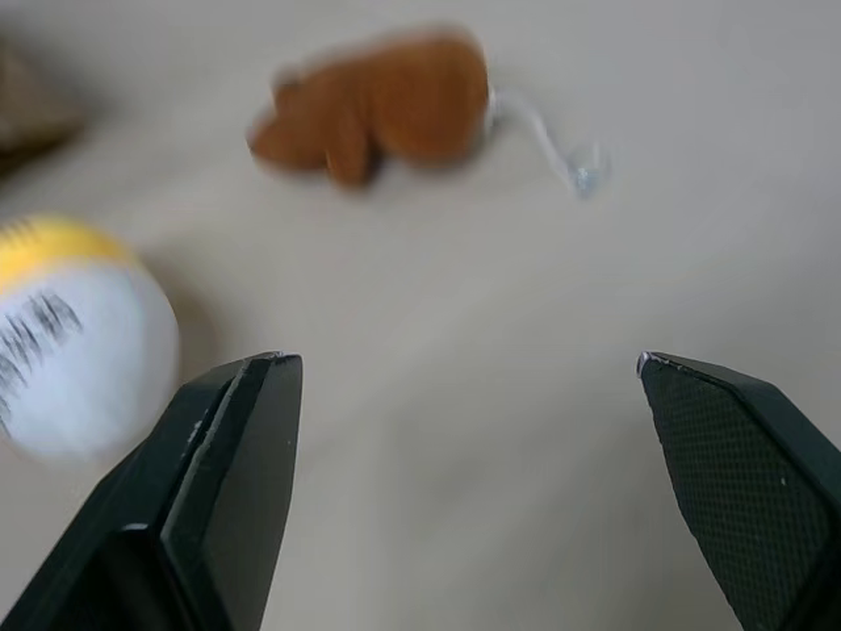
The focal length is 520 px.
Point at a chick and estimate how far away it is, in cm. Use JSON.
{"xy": [71, 337], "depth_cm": 15.0}
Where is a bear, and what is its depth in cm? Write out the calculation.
Location: (376, 105)
Edge pixels: (248, 144), (486, 85)
Size in the image = √((486 - 248)² + (144 - 85)²) = 245 px
Physical size ≈ 11.1 cm
Depth = focal length × physical size / size in the image = 520 × 11.1 / 245 = 23.6 cm
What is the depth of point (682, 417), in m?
0.088
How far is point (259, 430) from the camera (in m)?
0.072
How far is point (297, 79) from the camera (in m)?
0.239
